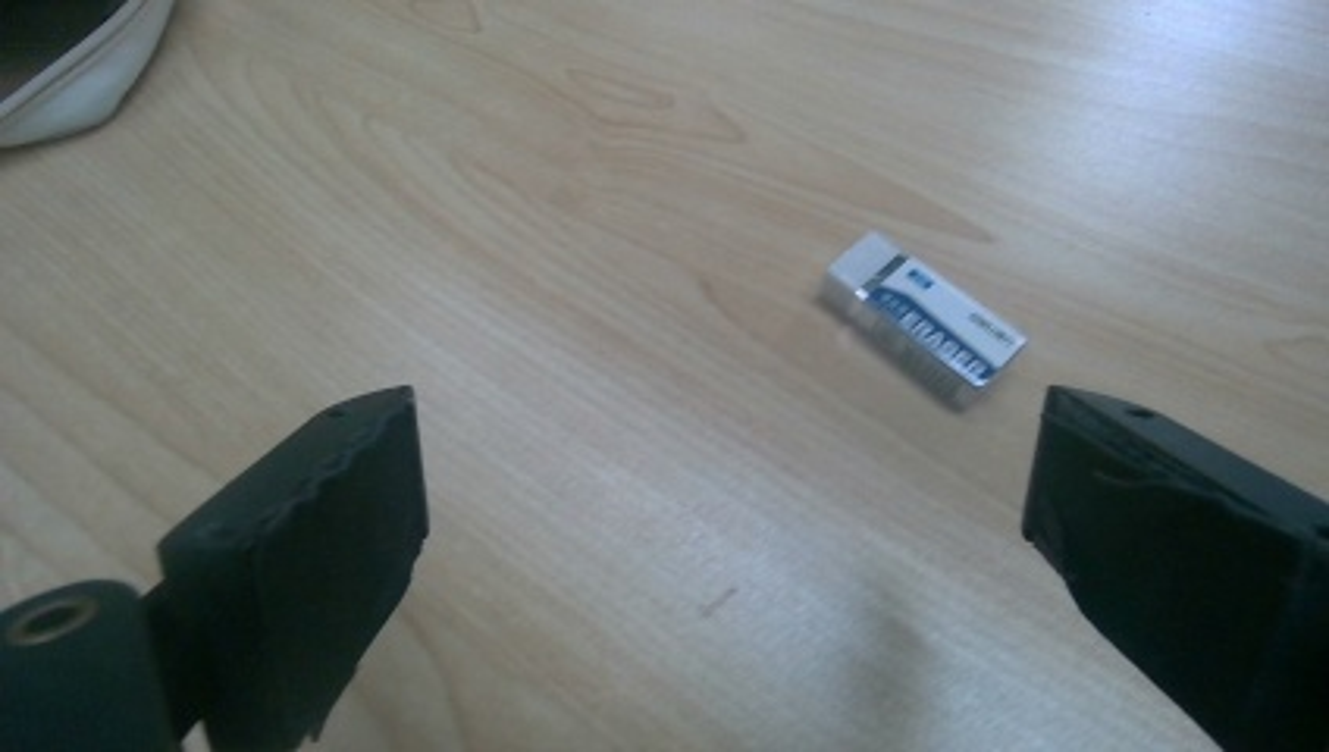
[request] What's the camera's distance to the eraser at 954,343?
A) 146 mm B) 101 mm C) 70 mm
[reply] A)
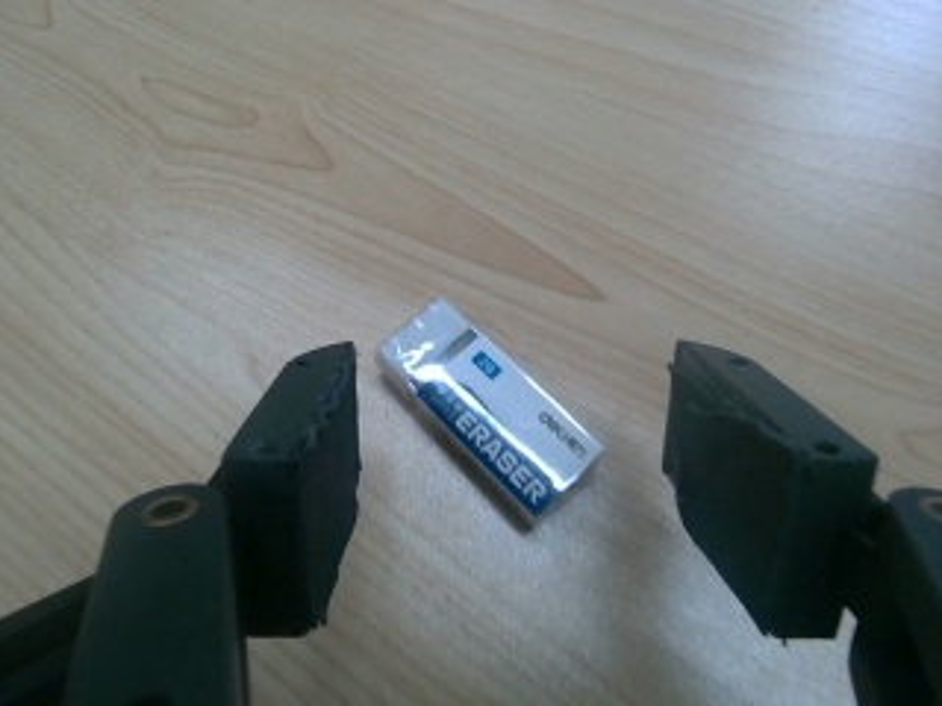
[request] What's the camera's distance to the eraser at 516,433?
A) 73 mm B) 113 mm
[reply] B)
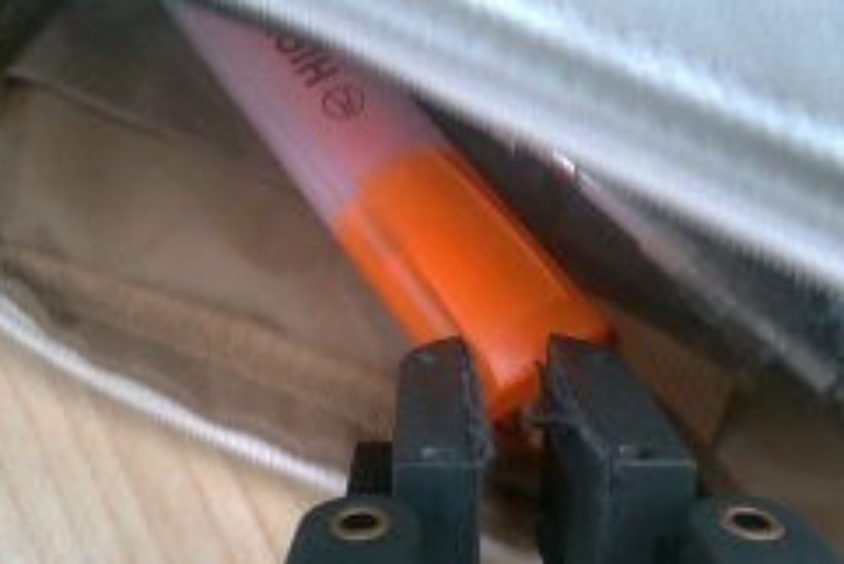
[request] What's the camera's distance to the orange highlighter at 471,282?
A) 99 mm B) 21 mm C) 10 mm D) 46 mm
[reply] A)
